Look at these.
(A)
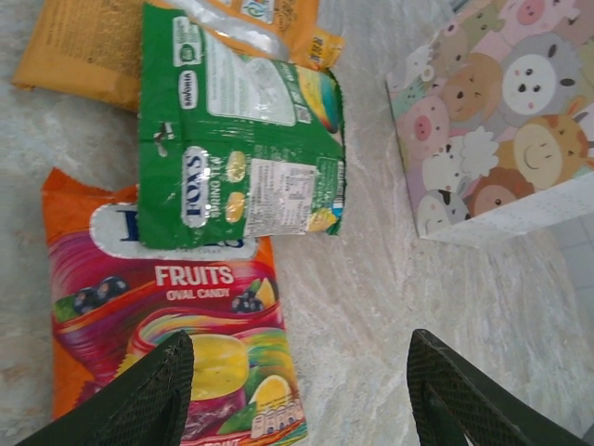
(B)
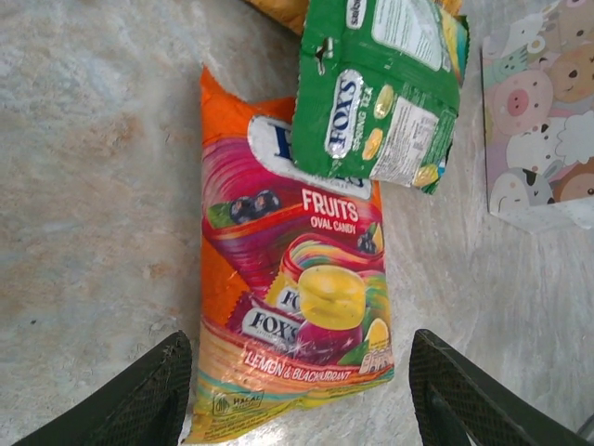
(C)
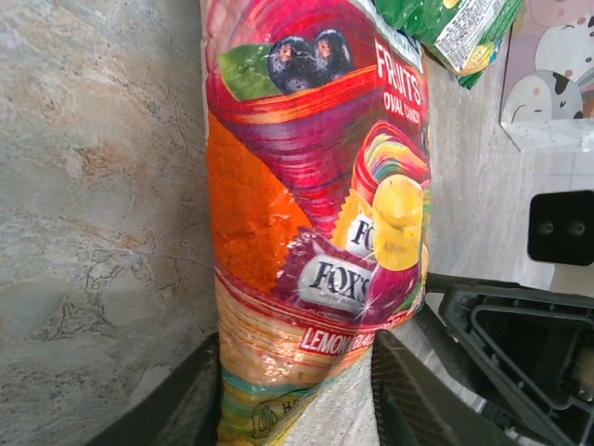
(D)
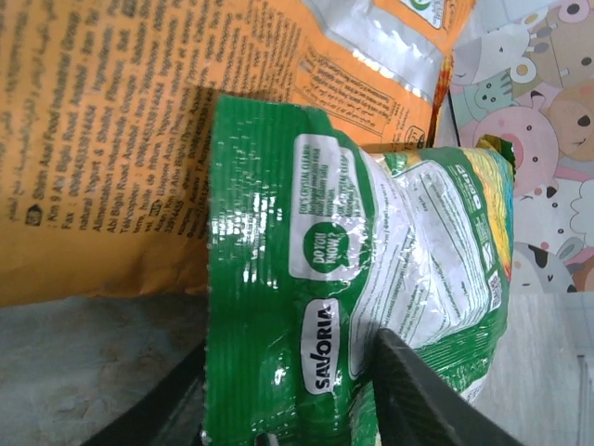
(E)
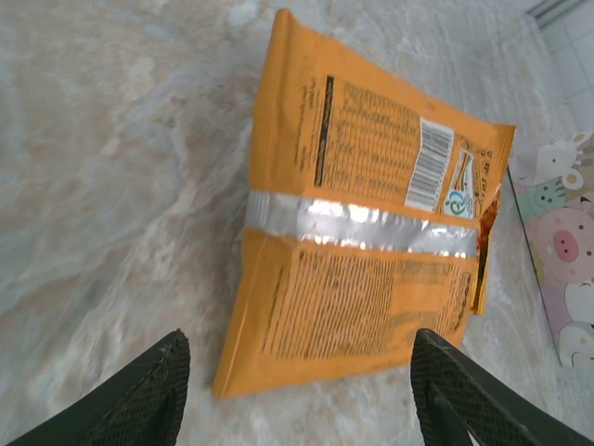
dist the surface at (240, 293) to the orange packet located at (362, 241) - 57 mm.
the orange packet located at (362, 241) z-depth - 160 mm.
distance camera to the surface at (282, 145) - 144 mm.
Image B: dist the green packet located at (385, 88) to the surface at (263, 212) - 100 mm.
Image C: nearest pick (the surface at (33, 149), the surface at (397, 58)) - The surface at (33, 149).
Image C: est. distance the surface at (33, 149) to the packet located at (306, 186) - 53 mm.
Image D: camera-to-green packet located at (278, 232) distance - 67 mm.
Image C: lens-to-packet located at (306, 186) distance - 79 mm.
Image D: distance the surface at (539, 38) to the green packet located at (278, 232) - 296 mm.
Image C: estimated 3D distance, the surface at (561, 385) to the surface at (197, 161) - 178 mm.
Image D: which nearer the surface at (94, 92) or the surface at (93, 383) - The surface at (94, 92).
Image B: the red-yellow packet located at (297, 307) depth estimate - 159 mm.
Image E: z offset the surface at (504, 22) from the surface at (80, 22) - 341 mm.
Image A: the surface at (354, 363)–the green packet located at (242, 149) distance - 172 mm.
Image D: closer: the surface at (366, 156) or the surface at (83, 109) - The surface at (83, 109).
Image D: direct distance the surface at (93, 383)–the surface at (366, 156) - 75 mm.
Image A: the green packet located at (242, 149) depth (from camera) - 212 mm.
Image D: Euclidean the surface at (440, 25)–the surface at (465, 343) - 104 mm.
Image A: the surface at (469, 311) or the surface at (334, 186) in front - The surface at (334, 186).
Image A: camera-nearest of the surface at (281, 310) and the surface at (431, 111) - The surface at (281, 310).
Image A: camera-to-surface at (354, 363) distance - 268 mm.
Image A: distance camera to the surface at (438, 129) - 355 mm.
